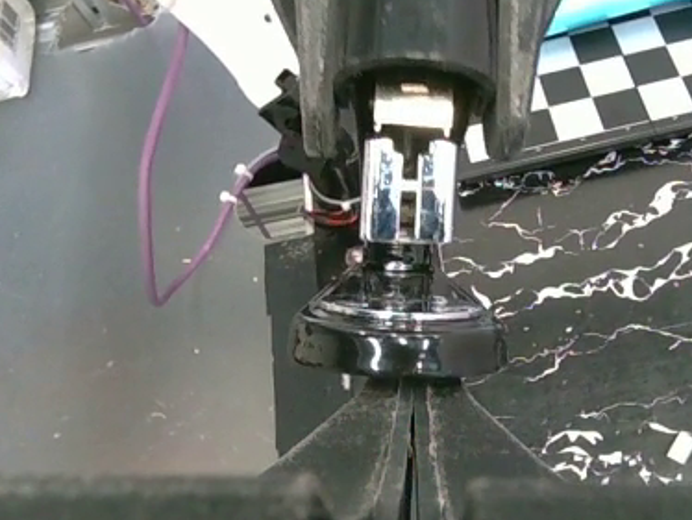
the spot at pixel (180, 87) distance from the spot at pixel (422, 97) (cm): 64.7
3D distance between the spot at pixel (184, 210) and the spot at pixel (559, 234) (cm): 32.2
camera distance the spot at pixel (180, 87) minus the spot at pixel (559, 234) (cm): 18.5
